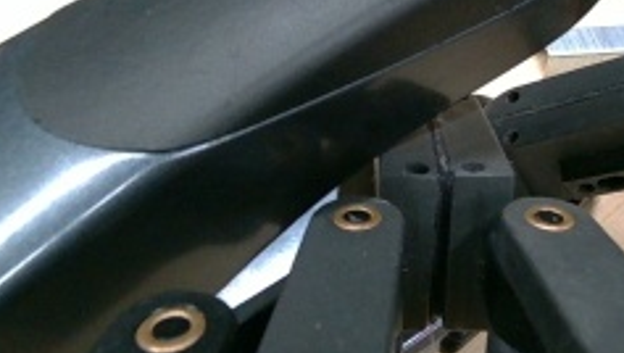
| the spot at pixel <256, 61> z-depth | 0.06 meters. |
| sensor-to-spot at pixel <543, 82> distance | 0.11 meters. |
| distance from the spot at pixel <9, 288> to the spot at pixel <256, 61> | 0.03 meters. |
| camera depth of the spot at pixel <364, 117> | 0.07 meters. |
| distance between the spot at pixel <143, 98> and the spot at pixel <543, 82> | 0.09 meters. |
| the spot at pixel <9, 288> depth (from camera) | 0.05 meters. |
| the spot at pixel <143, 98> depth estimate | 0.06 meters. |
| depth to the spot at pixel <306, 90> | 0.06 meters. |
